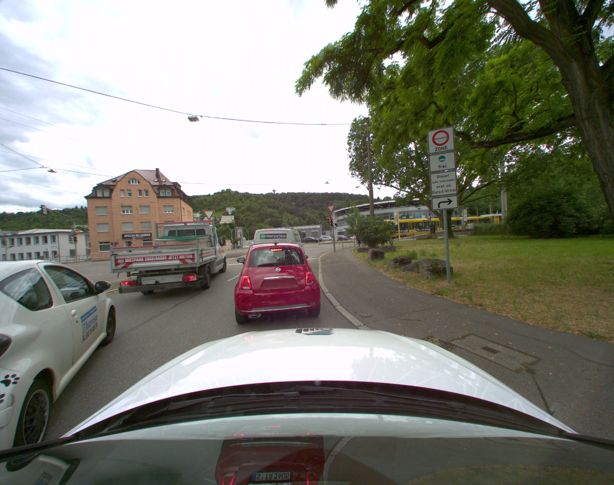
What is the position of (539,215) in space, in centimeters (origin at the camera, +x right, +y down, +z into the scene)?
(1873, -211, 1887)

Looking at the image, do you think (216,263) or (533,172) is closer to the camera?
(216,263)

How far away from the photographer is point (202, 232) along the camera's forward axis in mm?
8876

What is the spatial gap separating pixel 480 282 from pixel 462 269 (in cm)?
187

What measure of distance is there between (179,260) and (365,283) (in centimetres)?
537

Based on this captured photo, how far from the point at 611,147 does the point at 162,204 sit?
55345 mm

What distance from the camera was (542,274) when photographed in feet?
18.6

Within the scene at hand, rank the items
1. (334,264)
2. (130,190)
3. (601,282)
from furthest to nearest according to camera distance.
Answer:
(130,190)
(334,264)
(601,282)

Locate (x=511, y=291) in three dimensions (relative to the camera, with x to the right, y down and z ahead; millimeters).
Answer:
(4247, 1050, 4874)

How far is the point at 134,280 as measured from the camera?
6378 mm

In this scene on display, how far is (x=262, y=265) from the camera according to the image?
437 cm

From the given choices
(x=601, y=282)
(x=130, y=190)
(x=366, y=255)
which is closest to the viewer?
(x=601, y=282)

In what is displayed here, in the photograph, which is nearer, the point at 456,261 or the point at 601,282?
the point at 601,282

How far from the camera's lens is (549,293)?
177 inches

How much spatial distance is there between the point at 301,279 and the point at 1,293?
3.35 meters

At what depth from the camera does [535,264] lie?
7.09m

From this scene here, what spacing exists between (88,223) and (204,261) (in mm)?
52617

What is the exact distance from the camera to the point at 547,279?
5.36 meters

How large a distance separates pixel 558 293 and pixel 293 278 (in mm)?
5103

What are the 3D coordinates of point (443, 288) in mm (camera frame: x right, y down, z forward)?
(3078, 1095, 5366)

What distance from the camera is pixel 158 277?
648 cm

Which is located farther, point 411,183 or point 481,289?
point 411,183

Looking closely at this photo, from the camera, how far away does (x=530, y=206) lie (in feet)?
65.4
